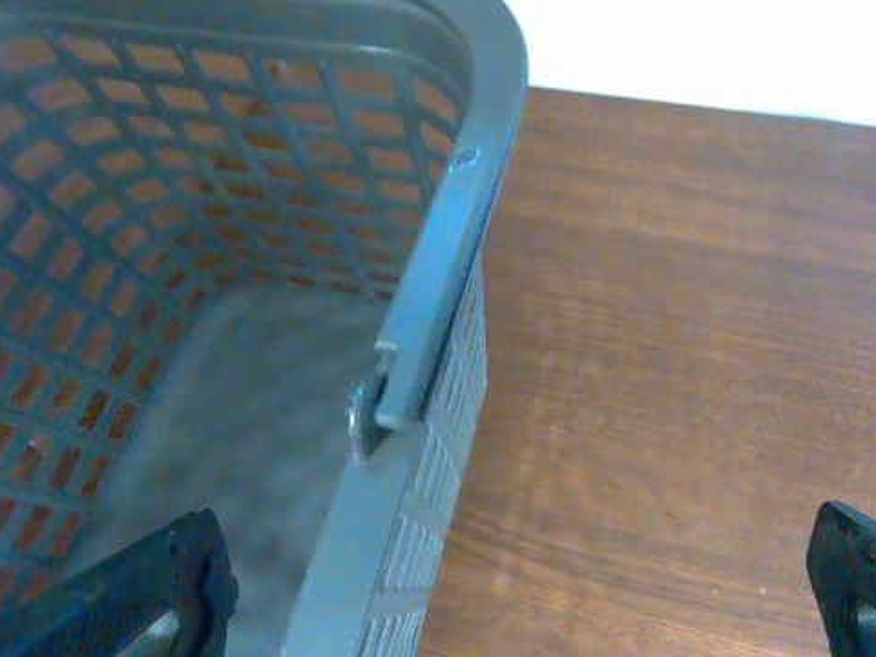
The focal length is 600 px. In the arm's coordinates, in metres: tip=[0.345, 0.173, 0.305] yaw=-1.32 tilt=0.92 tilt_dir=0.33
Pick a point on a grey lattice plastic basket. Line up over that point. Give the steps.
Grey lattice plastic basket: pixel (201, 148)
Spot straight below the gripper: (566, 604)
Error right in the image ≈ -0.199 m
Error up in the image ≈ 0.232 m
Image right, in the arm's axes = (cos(yaw), sin(yaw)) = (cos(-1.32), sin(-1.32)) = (0.248, -0.969)
Image up, in the arm's axes = (-sin(yaw), cos(yaw)) = (0.969, 0.248)
Move = error right × image right + error up × image up = -0.199 × (0.248, -0.969) + 0.232 × (0.969, 0.248) = (0.175, 0.250) m
Goal = tip + move = (0.345, 0.173) + (0.175, 0.250) = (0.520, 0.423) m
Length of the move = √(0.175² + 0.250²) = 0.305 m
Lined up already (within 0.02 m)? 0.305 ≥ 0.02, so no
